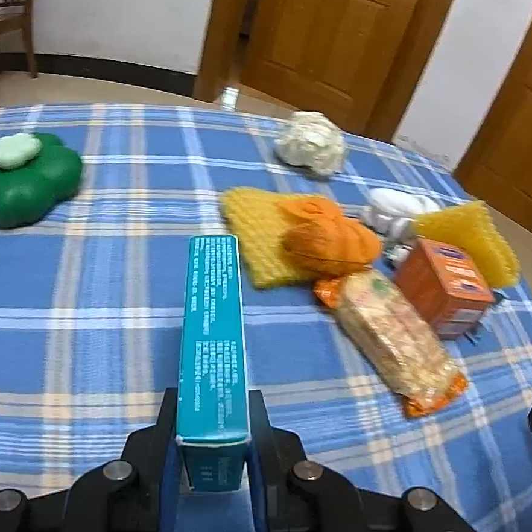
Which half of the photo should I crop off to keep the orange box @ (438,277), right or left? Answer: left
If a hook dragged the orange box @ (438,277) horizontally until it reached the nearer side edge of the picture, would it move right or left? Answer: right
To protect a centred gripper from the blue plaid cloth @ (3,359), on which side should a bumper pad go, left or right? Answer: left
